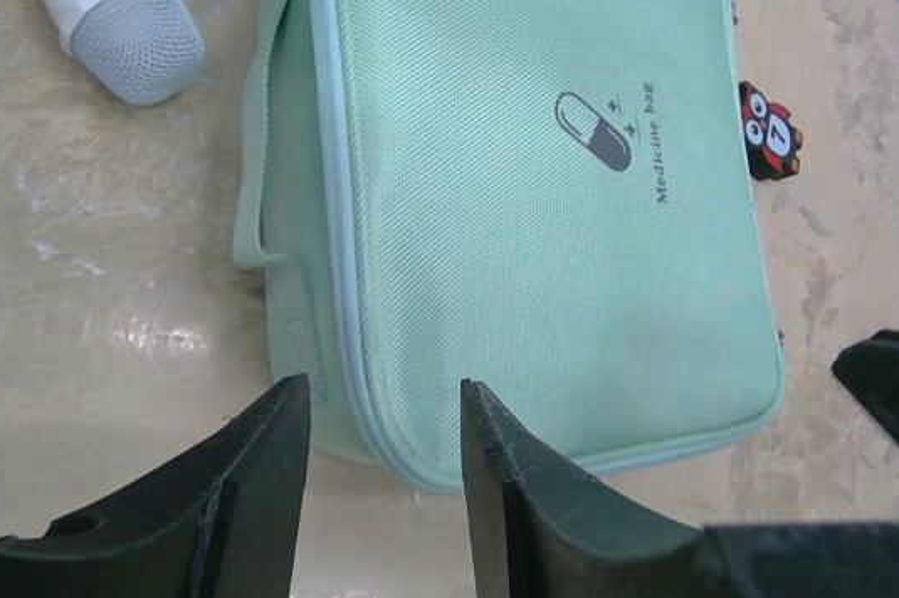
fingertips to the white-and-grey mic-looking cylinder under 450 mm? (Y/N) Y
How far in the gripper's pointing direction does the little pill logo lie beyond the fingertips (mm)? 134 mm
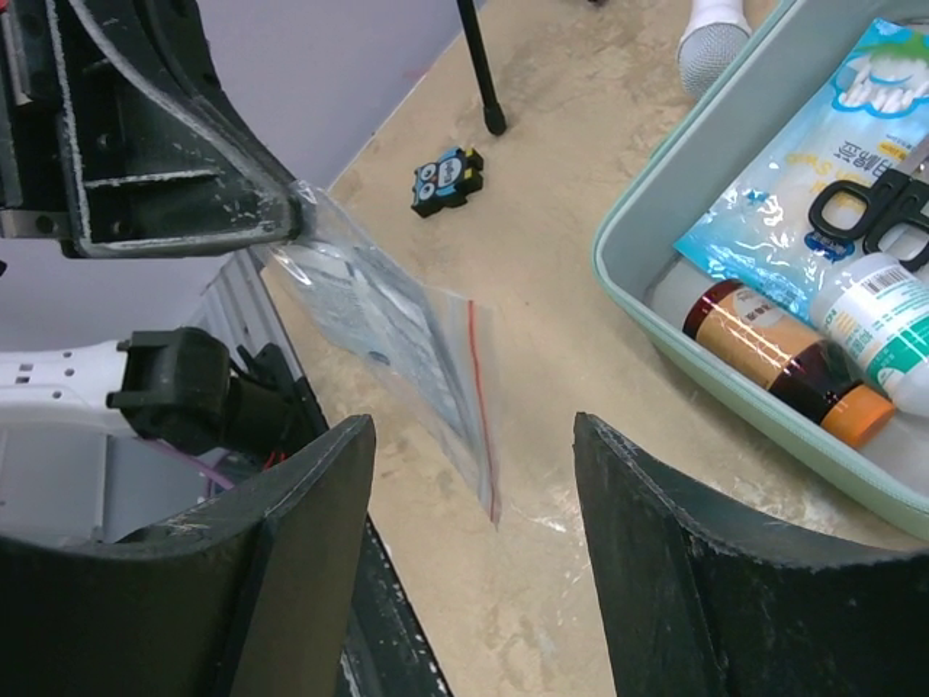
fingertips to the bagged packet at <865, 116> under 720 mm? (Y/N) Y
How far in the gripper's pointing direction does the white bottle at <868, 308> lie beyond the fingertips (mm)? 99 mm
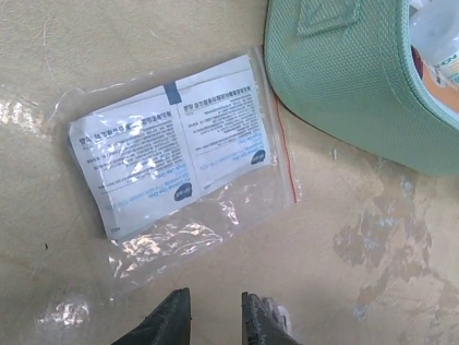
fingertips to the white bottle under 520 mm? (Y/N) Y
